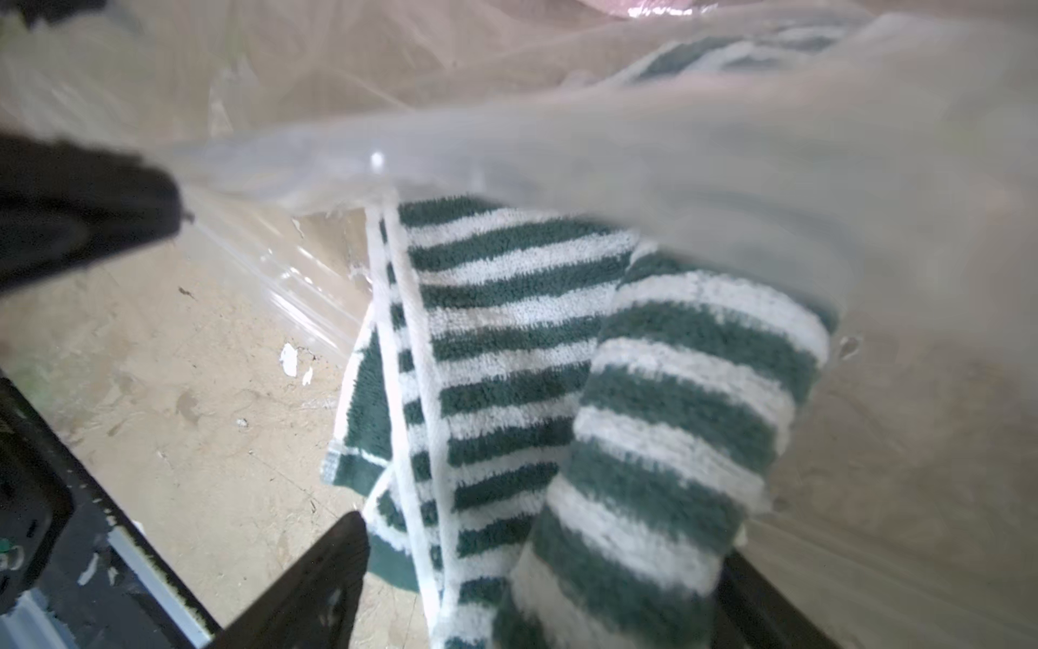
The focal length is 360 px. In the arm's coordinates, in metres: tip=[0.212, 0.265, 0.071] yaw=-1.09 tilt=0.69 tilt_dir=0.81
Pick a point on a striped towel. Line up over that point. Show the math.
Striped towel: pixel (549, 348)
Where the gripper would land: (517, 531)
Offset right in the picture ≈ 0.004 m
Offset up in the picture ≈ 0.047 m
Picture right, in the arm's axes = (cos(yaw), sin(yaw)) = (cos(-1.09), sin(-1.09)) = (0.462, -0.887)
Picture up, in the arm's axes = (-sin(yaw), cos(yaw)) = (0.887, 0.462)
Move = offset right × picture right + offset up × picture up = 0.004 × (0.462, -0.887) + 0.047 × (0.887, 0.462) = (0.044, 0.018) m
Target = tip + move = (0.212, 0.265) + (0.044, 0.018) = (0.256, 0.283) m
Length of the move = √(0.044² + 0.018²) = 0.048 m
Lined up before the move (within 0.02 m)? 0.048 ≥ 0.02, so no
